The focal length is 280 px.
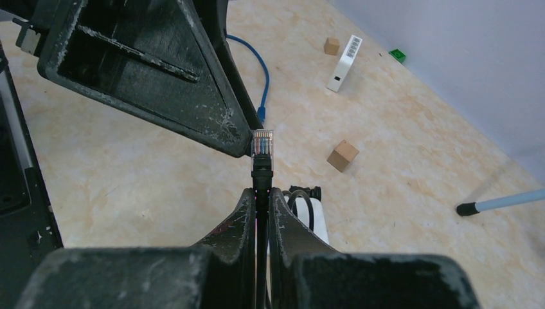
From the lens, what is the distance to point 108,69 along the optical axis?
0.387ft

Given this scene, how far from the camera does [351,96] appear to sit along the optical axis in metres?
0.534

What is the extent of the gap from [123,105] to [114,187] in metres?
0.253

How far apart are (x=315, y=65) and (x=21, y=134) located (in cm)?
48.0

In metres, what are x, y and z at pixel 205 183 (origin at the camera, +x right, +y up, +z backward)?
(-0.086, -0.034, -0.357)

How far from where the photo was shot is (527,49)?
0.491 m

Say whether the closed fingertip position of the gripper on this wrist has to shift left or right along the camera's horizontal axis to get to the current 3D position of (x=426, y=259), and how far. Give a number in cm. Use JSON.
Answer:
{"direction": "right", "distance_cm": 2.3}

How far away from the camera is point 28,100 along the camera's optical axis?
36.6 cm

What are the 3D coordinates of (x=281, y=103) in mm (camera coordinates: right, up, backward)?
(15, 91, -476)

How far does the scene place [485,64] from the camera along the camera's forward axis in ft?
1.799

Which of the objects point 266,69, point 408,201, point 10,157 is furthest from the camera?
point 266,69

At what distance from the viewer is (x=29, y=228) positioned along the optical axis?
0.280 metres

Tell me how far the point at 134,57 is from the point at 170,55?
16 millimetres

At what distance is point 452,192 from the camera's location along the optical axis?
0.449 meters

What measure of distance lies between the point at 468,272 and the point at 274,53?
483 millimetres

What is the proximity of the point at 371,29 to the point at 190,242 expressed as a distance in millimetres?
679

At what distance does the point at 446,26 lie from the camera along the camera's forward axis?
576 millimetres

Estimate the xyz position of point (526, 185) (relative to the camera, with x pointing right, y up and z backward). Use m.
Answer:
(0.463, -0.052, -0.502)

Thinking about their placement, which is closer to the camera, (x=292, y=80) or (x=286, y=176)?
(x=286, y=176)

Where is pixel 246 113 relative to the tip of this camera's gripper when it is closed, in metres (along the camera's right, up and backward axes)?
(-0.010, 0.044, -0.002)

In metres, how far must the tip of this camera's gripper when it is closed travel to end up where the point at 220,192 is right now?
0.216

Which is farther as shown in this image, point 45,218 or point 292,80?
point 292,80

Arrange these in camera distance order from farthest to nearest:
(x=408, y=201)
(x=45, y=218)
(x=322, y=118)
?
(x=322, y=118), (x=408, y=201), (x=45, y=218)

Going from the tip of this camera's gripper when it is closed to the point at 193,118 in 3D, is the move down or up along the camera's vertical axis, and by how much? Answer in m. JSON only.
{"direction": "up", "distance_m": 0.036}

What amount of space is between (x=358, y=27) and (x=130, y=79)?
2.448ft

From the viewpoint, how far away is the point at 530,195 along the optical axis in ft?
1.161

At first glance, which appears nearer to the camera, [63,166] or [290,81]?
[63,166]
